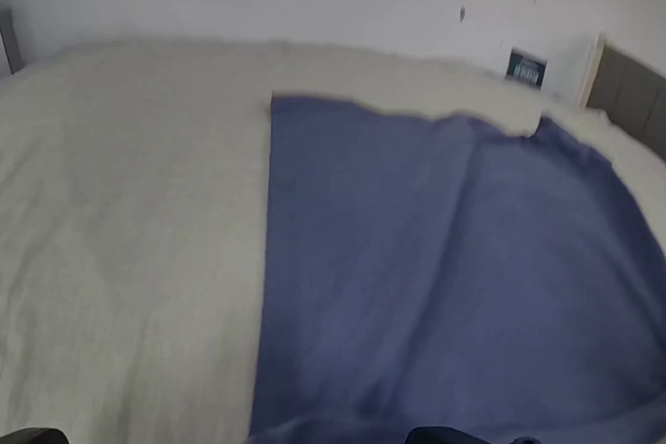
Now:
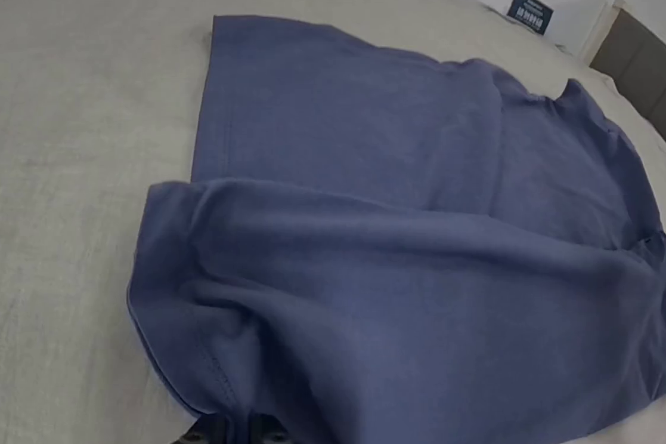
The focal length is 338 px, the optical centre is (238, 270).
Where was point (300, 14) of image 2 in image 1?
[328, 90]
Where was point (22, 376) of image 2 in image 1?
[166, 272]
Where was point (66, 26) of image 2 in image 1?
[159, 95]
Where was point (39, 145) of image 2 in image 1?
[164, 162]
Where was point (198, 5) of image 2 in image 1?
[253, 85]
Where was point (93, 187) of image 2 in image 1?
[207, 184]
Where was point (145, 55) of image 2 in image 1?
[226, 117]
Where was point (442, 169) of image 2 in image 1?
[426, 175]
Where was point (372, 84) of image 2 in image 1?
[379, 132]
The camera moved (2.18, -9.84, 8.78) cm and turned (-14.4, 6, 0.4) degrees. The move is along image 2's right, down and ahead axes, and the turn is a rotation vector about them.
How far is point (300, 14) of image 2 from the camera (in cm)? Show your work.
In image 1: (328, 90)
Lens distortion: too large to triangulate
Estimated depth ~ 29.2 cm
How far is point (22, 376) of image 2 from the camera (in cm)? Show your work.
In image 1: (166, 272)
Lens distortion: too large to triangulate
Estimated depth ~ 12.2 cm
